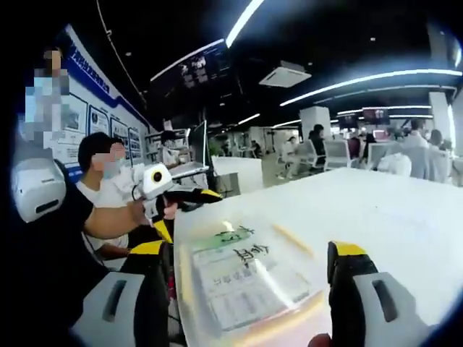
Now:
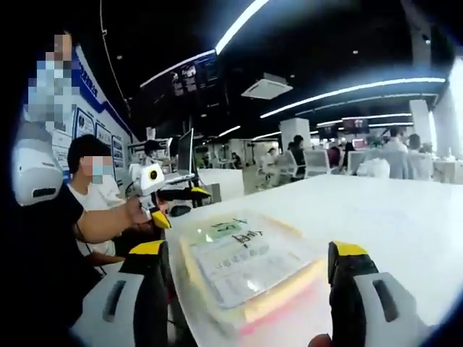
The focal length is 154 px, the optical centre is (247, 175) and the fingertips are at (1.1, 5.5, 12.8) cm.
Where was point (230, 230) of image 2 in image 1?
[235, 240]
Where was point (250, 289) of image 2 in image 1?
[248, 312]
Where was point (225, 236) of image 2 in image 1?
[229, 246]
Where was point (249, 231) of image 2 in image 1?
[255, 247]
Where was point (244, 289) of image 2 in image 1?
[241, 311]
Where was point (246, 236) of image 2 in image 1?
[249, 252]
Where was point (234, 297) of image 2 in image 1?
[230, 319]
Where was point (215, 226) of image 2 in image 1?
[219, 235]
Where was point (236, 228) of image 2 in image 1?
[242, 238]
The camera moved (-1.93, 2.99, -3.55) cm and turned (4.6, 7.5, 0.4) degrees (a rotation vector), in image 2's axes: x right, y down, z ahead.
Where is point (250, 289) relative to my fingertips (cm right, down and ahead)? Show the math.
In image 1: (248, 312)
Lens distortion: too large to triangulate
Estimated depth ≈ 14.4 cm
Right of the camera ≈ 0.3 cm
Down from the camera ≈ 13.3 cm
Offset = (right, down, depth) − fingertips = (0.3, 13.3, 14.4) − (1.1, 5.5, 12.8) = (-0.8, 7.8, 1.6) cm
Would the fingertips close on that exact spot? no
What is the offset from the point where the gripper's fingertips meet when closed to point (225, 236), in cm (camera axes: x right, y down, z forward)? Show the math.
In image 1: (229, 246)
Lens distortion: too large to triangulate
Estimated depth ≈ 23.2 cm
Right of the camera ≈ -3.6 cm
Down from the camera ≈ 9.7 cm
Offset = (right, down, depth) − fingertips = (-3.6, 9.7, 23.2) − (1.1, 5.5, 12.8) = (-4.7, 4.2, 10.4) cm
Would the fingertips close on that exact spot? no
